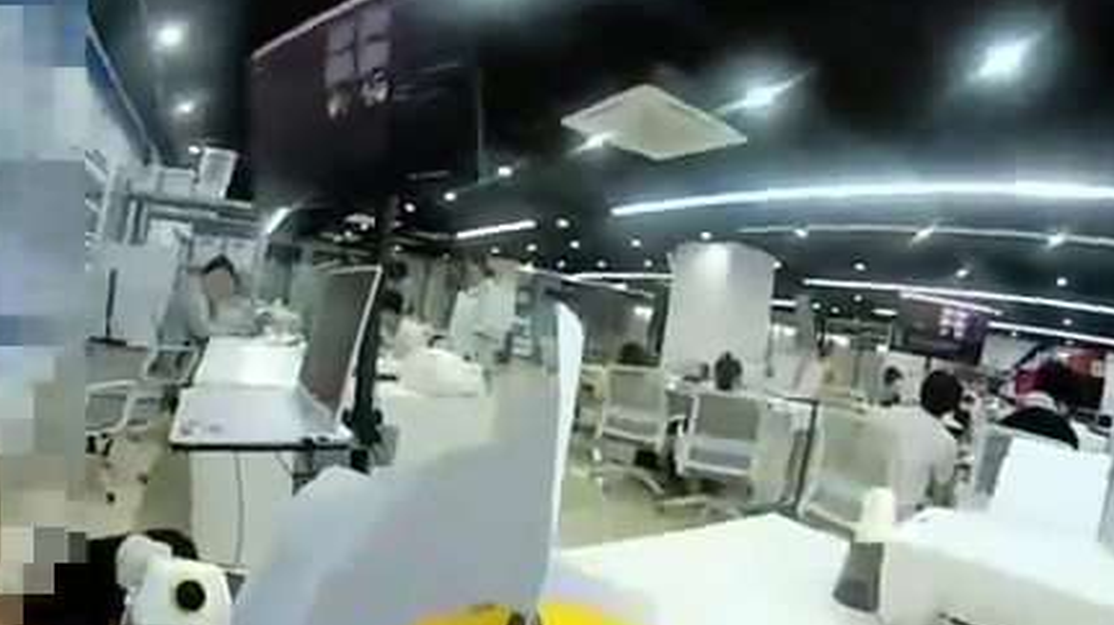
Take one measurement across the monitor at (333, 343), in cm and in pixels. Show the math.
True span ≈ 22.4 cm
Edges: (317, 401), (355, 270)
Span in pixels = √((355 − 317)² + (401 − 270)²) = 136 px
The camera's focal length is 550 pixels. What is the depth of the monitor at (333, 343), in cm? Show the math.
Distance from the camera = focal length × true span / span in pixels = 550 × 22.4 / 136 = 90.6 cm
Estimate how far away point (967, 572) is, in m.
0.471
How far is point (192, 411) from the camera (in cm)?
73.6
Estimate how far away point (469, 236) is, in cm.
503.2
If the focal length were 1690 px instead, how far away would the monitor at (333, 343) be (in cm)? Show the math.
Distance from the camera = focal length × true span / span in pixels = 1690 × 22.4 / 136 = 278.4 cm
